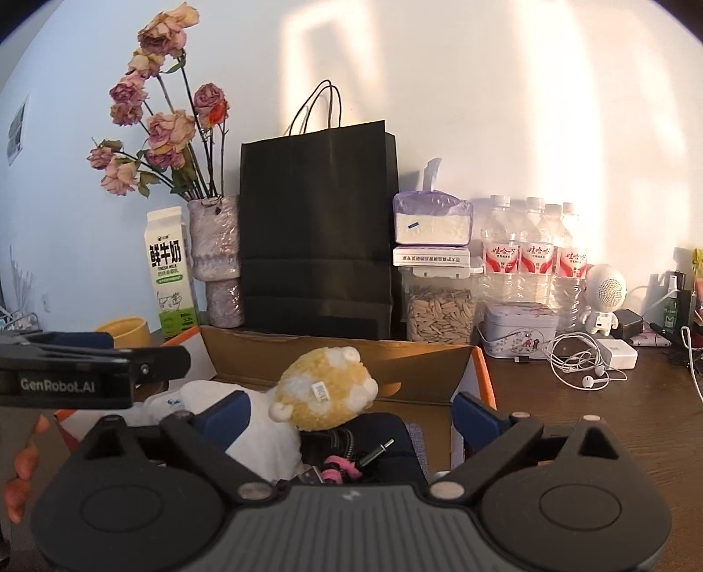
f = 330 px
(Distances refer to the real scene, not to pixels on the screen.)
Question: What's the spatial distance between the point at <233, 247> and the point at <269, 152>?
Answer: about 172 mm

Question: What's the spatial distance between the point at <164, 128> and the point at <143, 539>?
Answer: about 529 mm

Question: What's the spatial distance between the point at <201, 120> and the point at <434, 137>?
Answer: about 379 mm

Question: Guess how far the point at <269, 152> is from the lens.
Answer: about 464 mm

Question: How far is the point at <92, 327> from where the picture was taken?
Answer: about 939 mm

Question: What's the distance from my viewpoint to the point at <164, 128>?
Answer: about 374 mm

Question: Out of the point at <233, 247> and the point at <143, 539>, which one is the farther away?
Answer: the point at <233, 247>

